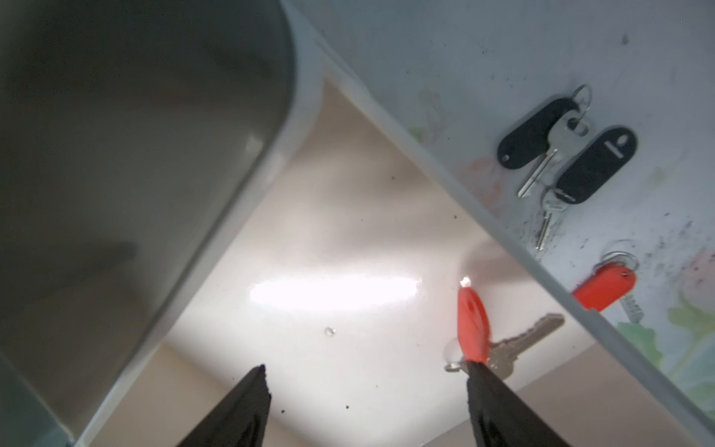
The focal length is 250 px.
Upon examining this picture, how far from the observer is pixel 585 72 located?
14.6cm

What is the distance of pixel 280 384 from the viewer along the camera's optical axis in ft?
0.523

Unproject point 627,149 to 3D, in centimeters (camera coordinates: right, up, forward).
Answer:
(16.2, 4.6, 15.2)

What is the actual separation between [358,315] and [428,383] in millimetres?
60

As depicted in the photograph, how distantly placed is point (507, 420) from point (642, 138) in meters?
0.182

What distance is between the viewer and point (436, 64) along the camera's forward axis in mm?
158

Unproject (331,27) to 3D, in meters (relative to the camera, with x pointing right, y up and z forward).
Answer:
(-0.019, 0.123, 0.163)

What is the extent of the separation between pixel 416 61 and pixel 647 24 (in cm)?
12.1

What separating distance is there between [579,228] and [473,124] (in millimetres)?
98

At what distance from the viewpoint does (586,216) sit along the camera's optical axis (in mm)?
168

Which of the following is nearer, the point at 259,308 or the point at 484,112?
the point at 259,308

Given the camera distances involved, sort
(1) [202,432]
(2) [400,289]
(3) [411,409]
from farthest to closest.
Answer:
(3) [411,409]
(2) [400,289]
(1) [202,432]

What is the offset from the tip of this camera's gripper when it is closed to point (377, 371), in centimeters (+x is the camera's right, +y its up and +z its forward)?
(0.9, -2.6, 5.1)

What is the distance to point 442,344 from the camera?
138 millimetres

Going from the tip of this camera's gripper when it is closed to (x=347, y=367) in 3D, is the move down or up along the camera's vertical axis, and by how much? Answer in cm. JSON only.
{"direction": "down", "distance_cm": 2.4}

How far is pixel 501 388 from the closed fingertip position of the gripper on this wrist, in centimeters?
4.6

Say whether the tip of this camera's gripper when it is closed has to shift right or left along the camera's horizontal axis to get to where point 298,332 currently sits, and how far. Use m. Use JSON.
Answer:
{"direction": "left", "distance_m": 0.036}

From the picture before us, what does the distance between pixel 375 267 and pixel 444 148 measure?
98 mm

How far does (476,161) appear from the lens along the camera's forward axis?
0.170 metres

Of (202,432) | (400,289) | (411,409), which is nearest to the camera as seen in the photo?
(202,432)

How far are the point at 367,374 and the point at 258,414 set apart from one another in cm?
7.7

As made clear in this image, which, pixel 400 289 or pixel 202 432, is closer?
pixel 202 432

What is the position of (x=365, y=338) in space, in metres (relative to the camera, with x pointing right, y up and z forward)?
(0.003, -0.056, 0.139)

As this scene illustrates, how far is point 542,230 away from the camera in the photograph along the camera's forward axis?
176 millimetres

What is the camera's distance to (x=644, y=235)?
16.5 centimetres

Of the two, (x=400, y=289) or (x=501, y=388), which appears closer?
(x=501, y=388)

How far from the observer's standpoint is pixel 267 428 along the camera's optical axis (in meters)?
0.172
